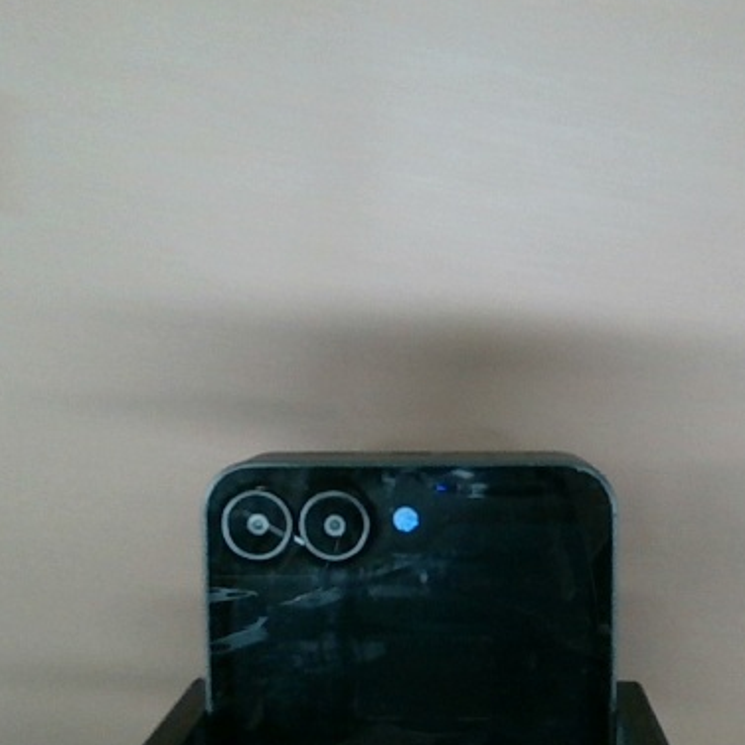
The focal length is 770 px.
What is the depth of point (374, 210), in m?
0.196
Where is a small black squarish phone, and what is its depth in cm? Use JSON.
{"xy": [412, 603], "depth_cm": 13.2}
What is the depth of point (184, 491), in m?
0.212
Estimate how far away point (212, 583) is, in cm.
13.1
